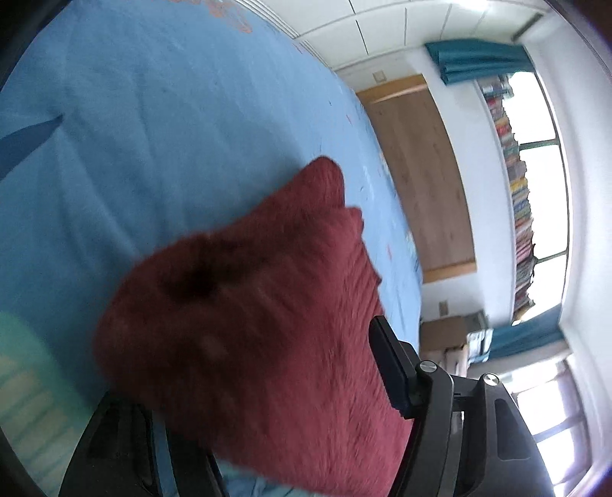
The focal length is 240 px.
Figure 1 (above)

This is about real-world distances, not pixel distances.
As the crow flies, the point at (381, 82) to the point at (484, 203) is 118 cm.
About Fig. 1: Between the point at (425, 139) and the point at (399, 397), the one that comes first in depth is the point at (399, 397).
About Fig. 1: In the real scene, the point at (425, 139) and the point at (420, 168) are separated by 22 cm, point to point.
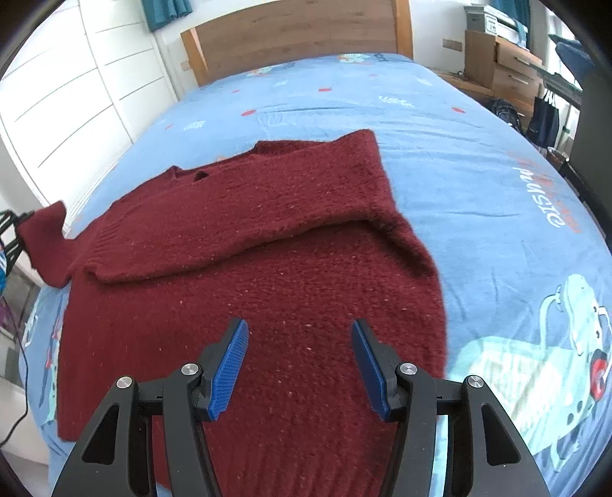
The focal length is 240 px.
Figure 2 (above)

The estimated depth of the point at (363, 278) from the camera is 18 cm.
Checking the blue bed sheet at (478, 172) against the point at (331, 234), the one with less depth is the point at (331, 234).
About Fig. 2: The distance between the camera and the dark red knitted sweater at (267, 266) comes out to 20 cm.
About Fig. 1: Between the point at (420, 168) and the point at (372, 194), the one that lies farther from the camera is the point at (420, 168).
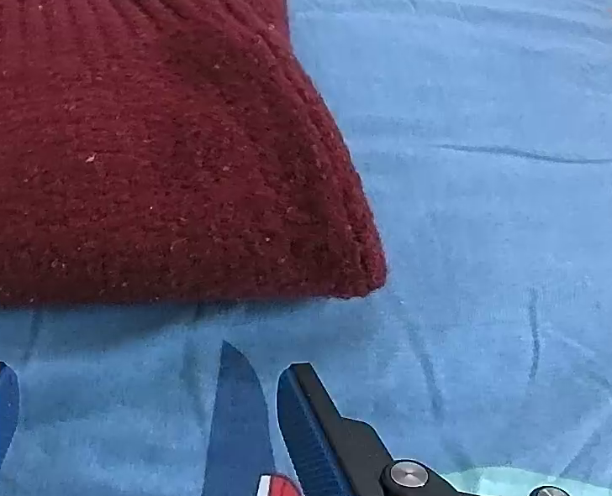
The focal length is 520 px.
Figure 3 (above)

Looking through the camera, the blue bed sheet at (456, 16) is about 30 cm away.
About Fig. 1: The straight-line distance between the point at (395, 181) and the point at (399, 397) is 170 cm.
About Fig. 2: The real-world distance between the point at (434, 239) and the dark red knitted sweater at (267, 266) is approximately 16 cm.
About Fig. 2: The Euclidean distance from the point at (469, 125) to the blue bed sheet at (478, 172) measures 21 cm.
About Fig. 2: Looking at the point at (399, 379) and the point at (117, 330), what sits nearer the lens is the point at (399, 379).
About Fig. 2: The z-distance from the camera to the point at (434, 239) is 20 cm.
